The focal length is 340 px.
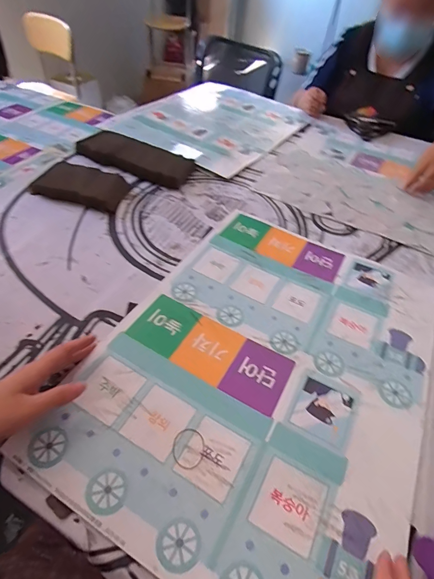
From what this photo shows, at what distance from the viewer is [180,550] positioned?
30.3 centimetres

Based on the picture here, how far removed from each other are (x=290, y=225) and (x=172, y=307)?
12.04 inches

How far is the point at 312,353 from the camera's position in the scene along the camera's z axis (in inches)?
17.88

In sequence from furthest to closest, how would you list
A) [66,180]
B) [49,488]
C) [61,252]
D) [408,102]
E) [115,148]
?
[408,102] → [115,148] → [66,180] → [61,252] → [49,488]

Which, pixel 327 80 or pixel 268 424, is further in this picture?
pixel 327 80

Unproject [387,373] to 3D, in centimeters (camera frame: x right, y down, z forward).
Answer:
(22.0, 10.8, 43.6)

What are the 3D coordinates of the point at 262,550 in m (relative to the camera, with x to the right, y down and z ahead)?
(0.042, 0.236, 0.306)

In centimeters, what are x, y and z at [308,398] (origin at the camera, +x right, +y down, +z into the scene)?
(11.1, 13.2, 40.9)

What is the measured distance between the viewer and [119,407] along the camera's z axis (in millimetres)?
386

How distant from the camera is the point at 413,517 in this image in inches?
12.96

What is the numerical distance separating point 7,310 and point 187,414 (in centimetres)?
29.1

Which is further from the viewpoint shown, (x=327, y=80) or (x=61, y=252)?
(x=327, y=80)

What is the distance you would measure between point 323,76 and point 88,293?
1.119 m

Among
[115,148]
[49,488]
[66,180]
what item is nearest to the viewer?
[49,488]

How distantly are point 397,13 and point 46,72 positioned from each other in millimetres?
1641

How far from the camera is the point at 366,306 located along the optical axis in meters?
0.515

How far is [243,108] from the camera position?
1.035 meters

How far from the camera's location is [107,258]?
0.547 meters

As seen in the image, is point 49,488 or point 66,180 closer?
point 49,488

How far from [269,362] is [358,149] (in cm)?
71.8

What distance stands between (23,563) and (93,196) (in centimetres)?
54.5

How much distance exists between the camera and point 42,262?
0.535 m

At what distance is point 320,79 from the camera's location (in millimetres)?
1158
